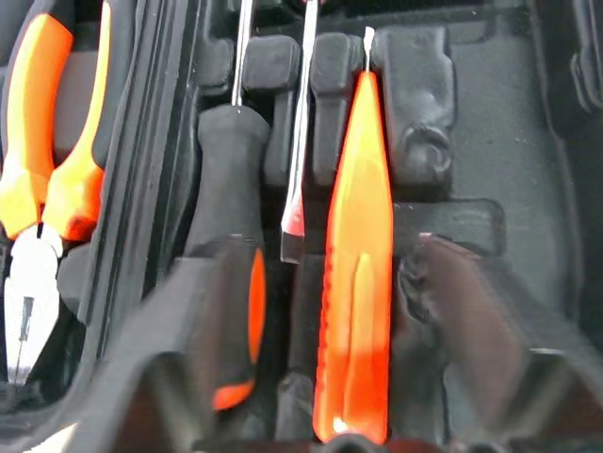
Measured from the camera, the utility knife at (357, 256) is 10 centimeters away.
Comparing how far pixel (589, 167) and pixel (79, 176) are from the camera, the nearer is pixel (589, 167).
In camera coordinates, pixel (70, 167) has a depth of 13 centimeters.
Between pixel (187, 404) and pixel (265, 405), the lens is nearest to pixel (187, 404).
